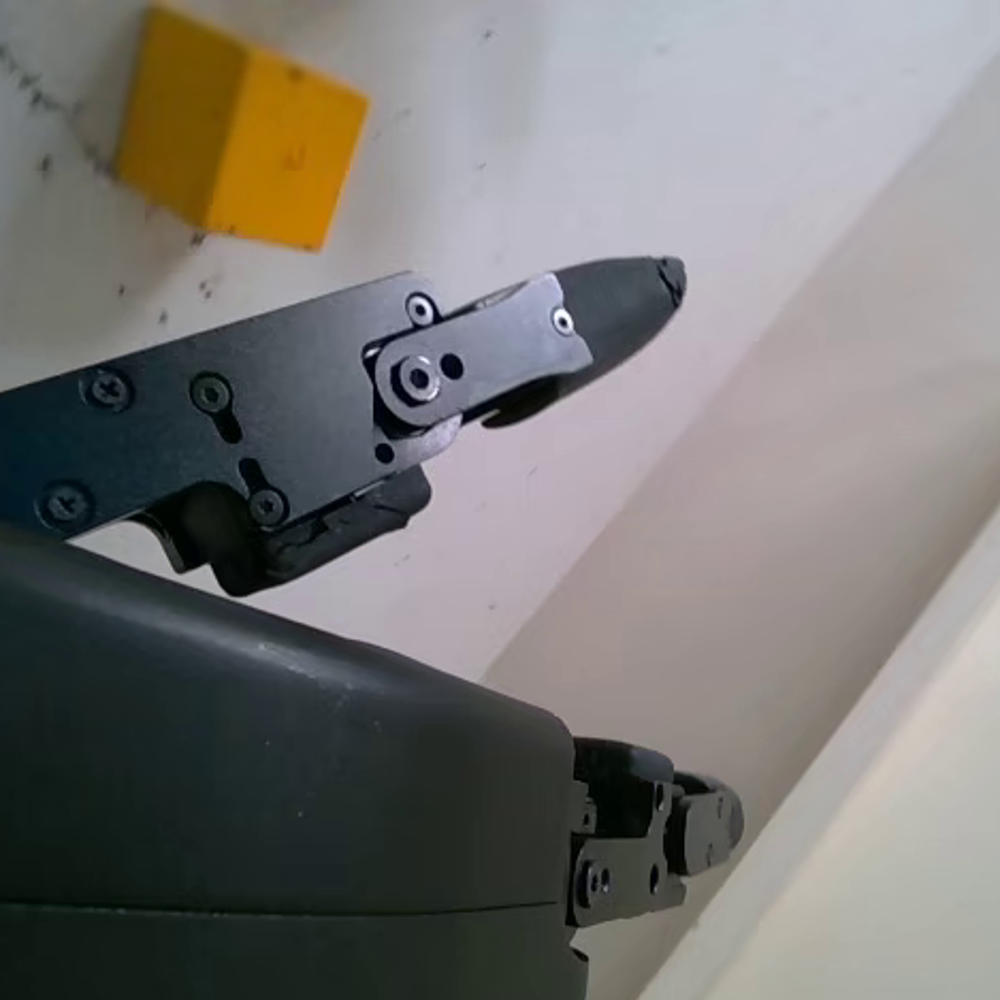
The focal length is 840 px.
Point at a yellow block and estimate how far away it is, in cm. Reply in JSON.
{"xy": [242, 128], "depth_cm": 22.0}
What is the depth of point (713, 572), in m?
0.921
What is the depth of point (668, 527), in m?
0.942
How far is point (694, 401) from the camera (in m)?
0.742
